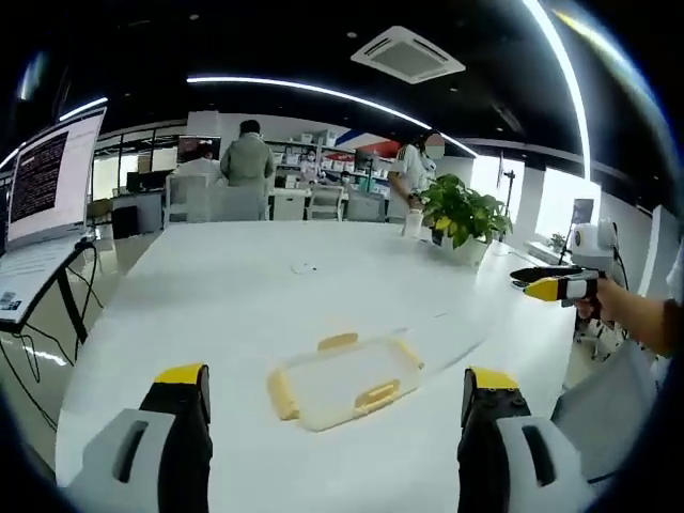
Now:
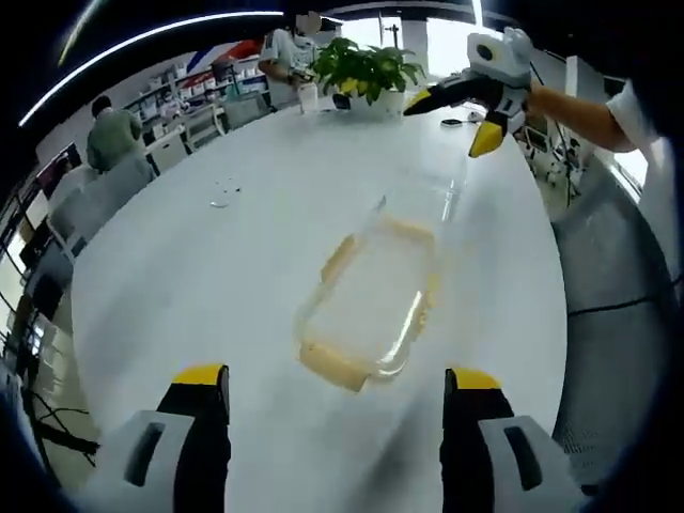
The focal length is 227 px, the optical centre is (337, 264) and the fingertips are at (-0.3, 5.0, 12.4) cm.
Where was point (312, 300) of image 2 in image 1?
[302, 358]
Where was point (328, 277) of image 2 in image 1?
[322, 350]
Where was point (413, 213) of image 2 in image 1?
[422, 347]
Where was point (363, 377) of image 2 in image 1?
[292, 413]
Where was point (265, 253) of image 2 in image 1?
[299, 317]
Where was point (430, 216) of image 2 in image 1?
[433, 356]
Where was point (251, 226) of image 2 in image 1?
[305, 296]
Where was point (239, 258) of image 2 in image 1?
[282, 309]
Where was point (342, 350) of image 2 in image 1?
[294, 393]
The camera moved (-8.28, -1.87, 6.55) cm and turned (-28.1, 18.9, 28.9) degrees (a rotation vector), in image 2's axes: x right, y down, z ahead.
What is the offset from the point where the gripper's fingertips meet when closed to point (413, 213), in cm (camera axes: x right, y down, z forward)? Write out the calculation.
Match in image 1: (422, 347)
Lens distortion: too large to triangulate
Estimated depth ≈ 30.7 cm
Right of the camera ≈ 10.8 cm
Down from the camera ≈ -7.4 cm
From the fingertips = (right, down, depth) − fingertips = (10.8, -7.4, 30.7) − (-0.3, 5.0, 12.4) = (11.1, -12.4, 18.3) cm
Between the fingers? no
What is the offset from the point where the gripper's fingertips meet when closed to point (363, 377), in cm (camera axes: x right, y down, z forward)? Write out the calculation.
Match in image 1: (292, 413)
Lens distortion: large, but it mostly cancels out here
Without the rotation = (292, 413) rotated by (28.1, -18.9, -28.9) degrees = (271, 313)
Disparity in x = 271 − 363 = -92 px
Pixels from centre = 271 − 337 = -66 px
Depth = (focal length × move right − pixels from centre × move ahead) ÷ disparity = (227 × (-8.28) − (-66) × 6.55) ÷ (-92) = (-1879.56 − (-432.3)) ÷ (-92) = -1447.26 ÷ (-92) = 15.7 cm
Right of the camera ≈ 2.0 cm
Down from the camera ≈ 8.6 cm
From the fingertips = (right, down, depth) − fingertips = (2.0, 8.6, 15.7) − (-0.3, 5.0, 12.4) = (2.3, 3.6, 3.3) cm
Between the fingers? no
